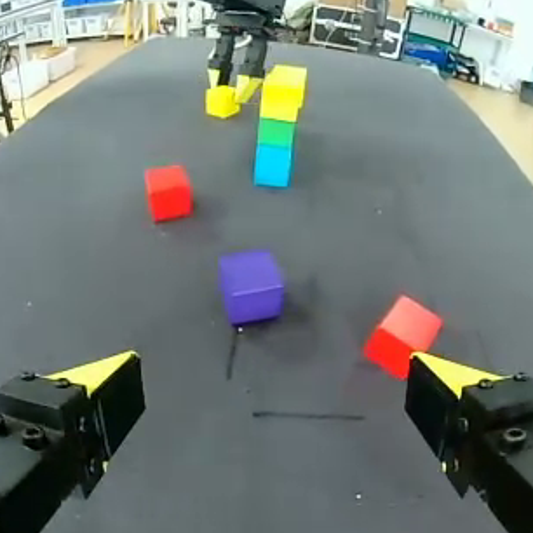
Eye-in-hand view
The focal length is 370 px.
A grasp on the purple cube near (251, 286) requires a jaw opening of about 33 millimeters.
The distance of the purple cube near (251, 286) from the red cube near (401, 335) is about 83 millimeters.
